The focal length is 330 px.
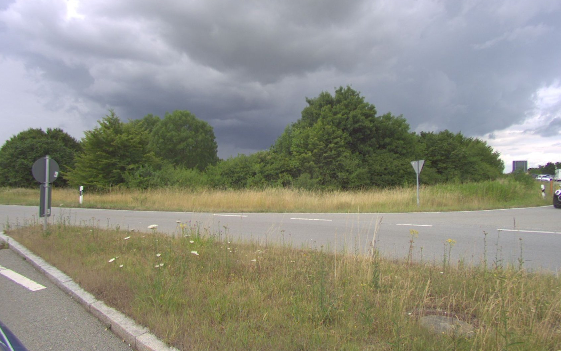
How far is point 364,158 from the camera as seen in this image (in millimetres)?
29915

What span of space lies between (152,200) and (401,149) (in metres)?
21.6

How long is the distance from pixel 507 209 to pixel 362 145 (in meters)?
16.1

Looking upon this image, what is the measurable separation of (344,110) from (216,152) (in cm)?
1424

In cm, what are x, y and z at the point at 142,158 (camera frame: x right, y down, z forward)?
(-1190, -140, 2811)

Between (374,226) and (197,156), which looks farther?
(197,156)

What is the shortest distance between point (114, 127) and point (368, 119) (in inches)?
860

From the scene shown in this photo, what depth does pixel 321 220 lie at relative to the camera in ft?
36.5

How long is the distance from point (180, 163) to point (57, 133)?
88.3ft

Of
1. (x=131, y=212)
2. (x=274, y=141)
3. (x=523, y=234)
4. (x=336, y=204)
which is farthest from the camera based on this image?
(x=274, y=141)

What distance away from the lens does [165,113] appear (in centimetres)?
3270

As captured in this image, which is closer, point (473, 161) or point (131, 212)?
point (131, 212)

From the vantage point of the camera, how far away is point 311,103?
3488cm

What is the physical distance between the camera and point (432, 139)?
118 feet

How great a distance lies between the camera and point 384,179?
27933mm

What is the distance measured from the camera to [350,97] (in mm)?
31231

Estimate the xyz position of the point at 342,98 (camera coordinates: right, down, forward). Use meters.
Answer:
(6.08, -7.35, 32.68)

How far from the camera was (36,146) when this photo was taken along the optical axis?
123 ft

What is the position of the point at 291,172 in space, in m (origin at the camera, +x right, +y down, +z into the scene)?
(0.92, -0.20, 27.24)

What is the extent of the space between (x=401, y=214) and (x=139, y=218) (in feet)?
32.8

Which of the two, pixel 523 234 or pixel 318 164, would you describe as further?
pixel 318 164

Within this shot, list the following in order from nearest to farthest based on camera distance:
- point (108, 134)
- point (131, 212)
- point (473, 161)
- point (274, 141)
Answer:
point (131, 212) < point (108, 134) < point (274, 141) < point (473, 161)

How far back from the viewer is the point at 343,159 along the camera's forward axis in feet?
90.4
